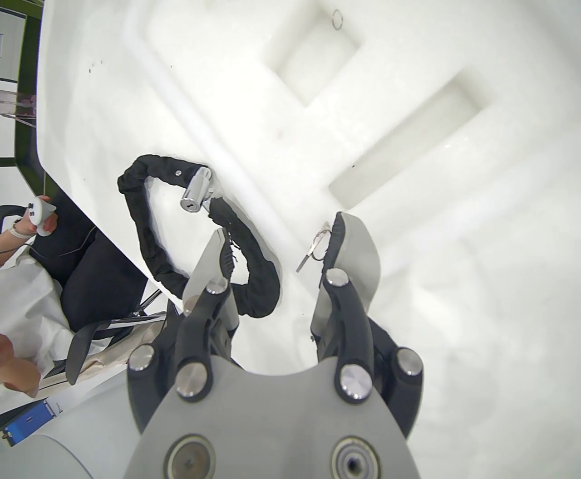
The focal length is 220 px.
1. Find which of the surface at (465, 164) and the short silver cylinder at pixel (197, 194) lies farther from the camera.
the short silver cylinder at pixel (197, 194)
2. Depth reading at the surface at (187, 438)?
about 1.8 inches
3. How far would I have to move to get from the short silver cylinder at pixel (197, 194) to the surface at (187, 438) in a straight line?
about 7.0 inches
